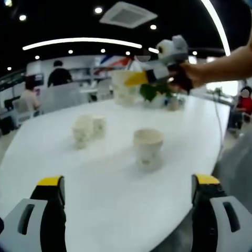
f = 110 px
(1) What depth would a depth sensor at the camera report for the green plant @ column 156, row 94?
Solution: 79.7 cm
(2) Can you tell me whether point column 130, row 73 or point column 71, row 132 is closer to the camera?
Solution: point column 130, row 73
(3) Does the white table @ column 103, row 178 lie beyond 13 cm of the camera? Write 1 for yes and 0 for no.
Solution: 1
(4) Which of the two, point column 38, row 175 or point column 217, row 93, is further from the camera?
Solution: point column 217, row 93
(5) How far is point column 61, row 155 located from point column 38, row 175?
Solution: 11.4 cm
